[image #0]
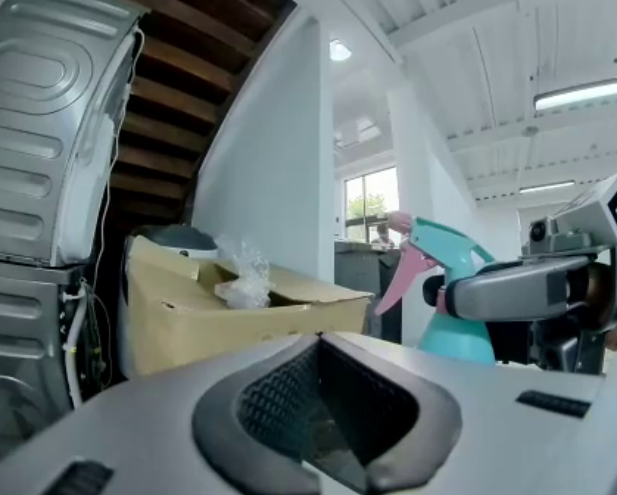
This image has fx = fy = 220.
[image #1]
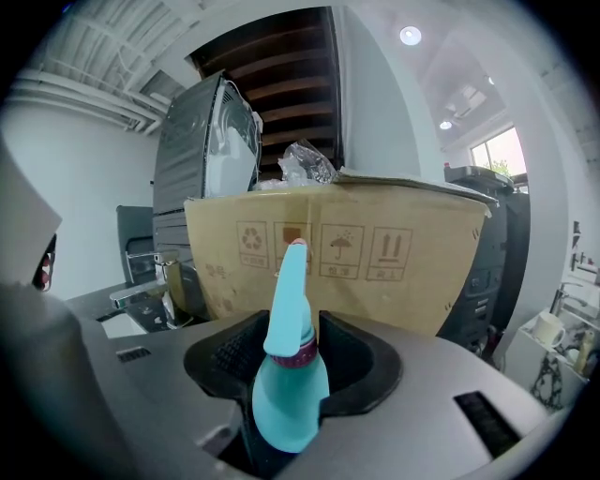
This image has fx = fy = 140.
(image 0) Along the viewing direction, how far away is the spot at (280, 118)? 1.15 meters
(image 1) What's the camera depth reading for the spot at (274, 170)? 1.96 meters
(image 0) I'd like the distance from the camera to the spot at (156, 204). 1.87 meters
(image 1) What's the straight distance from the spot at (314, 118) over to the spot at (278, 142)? 0.50 meters
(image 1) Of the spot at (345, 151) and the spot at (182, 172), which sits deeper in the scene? the spot at (345, 151)
